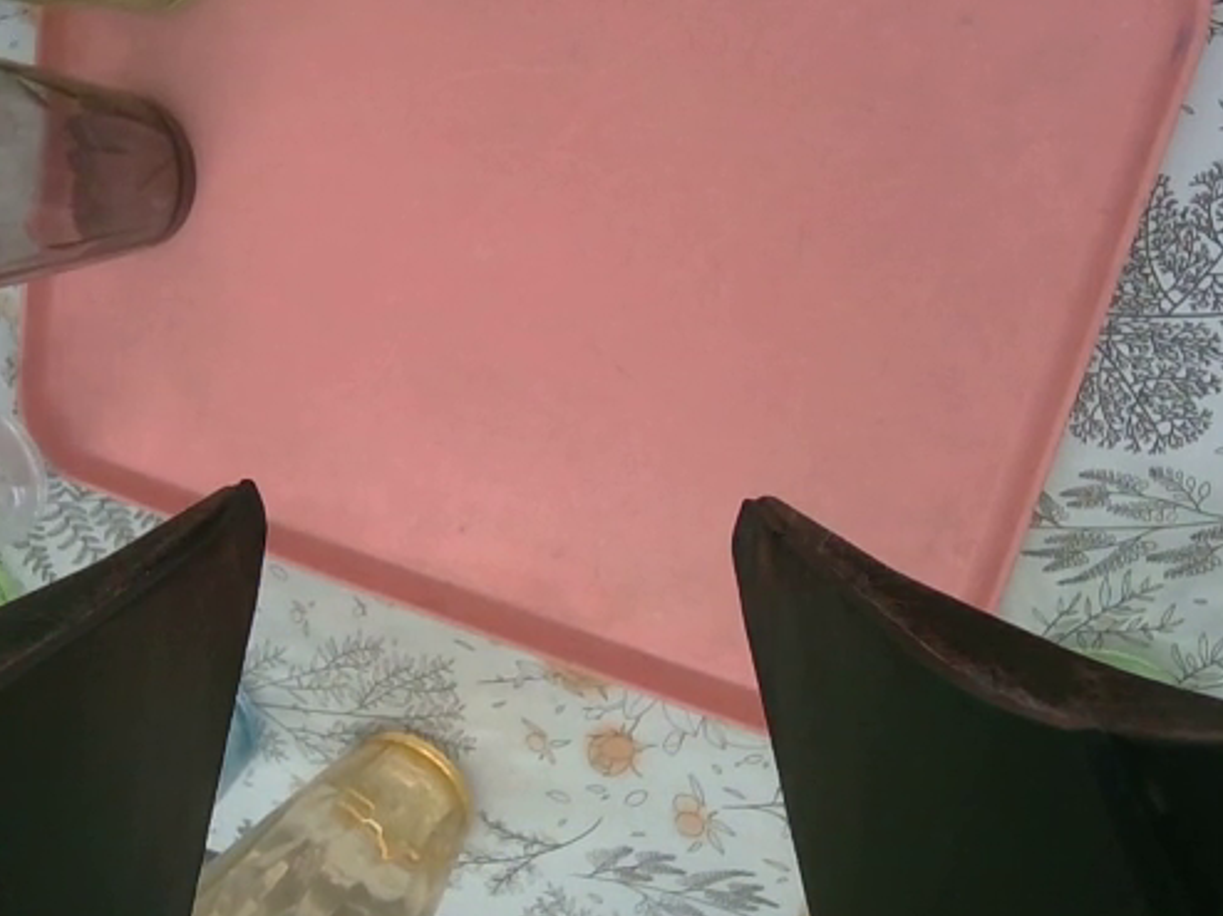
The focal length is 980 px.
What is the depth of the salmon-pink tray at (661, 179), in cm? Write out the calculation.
Physical span ≈ 38.2 cm
Edges: (47, 15), (1084, 356)
Span in the image = √((1084 − 47)² + (356 − 15)²) = 1092 px
Depth = focal length × physical span / span in the image = 980 × 38.2 / 1092 = 34.3 cm
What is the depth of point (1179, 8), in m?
0.26
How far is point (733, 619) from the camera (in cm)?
33.5
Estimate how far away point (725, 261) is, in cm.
31.2
